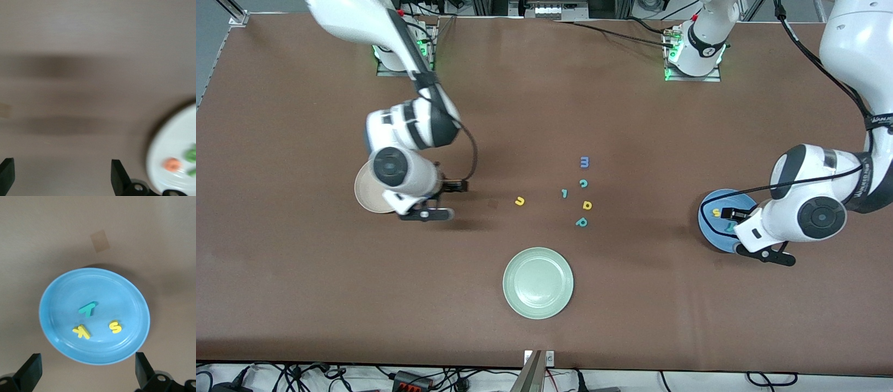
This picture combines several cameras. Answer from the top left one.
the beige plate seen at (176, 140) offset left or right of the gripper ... 178 millimetres right
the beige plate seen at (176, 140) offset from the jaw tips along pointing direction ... 101 millimetres
